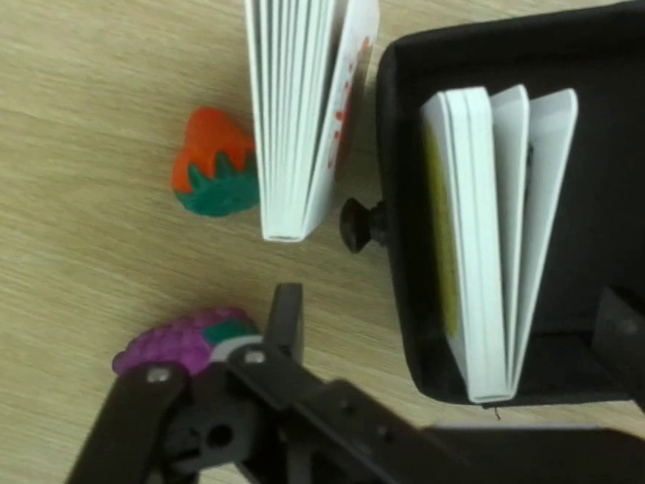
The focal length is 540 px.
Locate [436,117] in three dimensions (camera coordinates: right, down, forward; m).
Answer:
(0.034, -0.037, 0.159)

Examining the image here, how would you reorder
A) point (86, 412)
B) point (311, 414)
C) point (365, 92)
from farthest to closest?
point (86, 412)
point (365, 92)
point (311, 414)

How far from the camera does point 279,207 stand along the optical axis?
0.166 m

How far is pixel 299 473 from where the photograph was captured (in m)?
0.098

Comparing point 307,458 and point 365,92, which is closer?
point 307,458

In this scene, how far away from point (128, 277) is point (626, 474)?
253 millimetres

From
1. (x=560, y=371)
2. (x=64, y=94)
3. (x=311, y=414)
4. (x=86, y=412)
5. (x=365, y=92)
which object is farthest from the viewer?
(x=86, y=412)

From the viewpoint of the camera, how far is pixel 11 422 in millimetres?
312

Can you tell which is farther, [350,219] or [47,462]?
[47,462]

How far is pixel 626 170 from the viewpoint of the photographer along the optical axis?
239mm

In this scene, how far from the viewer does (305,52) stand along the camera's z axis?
15.8cm

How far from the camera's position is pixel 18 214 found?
0.289m

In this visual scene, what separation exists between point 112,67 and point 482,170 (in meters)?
0.201

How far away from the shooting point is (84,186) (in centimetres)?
28.1

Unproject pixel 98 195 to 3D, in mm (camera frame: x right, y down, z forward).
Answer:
(-113, -23, 281)

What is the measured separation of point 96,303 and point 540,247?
0.231 meters

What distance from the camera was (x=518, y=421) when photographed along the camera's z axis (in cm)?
27.3

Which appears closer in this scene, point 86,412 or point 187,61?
point 187,61

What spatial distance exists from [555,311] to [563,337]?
12 mm

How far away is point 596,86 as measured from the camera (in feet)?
0.768

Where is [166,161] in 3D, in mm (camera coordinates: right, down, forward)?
(-77, -40, 273)

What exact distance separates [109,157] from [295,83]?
15.3 centimetres

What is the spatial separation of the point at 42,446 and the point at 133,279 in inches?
4.48
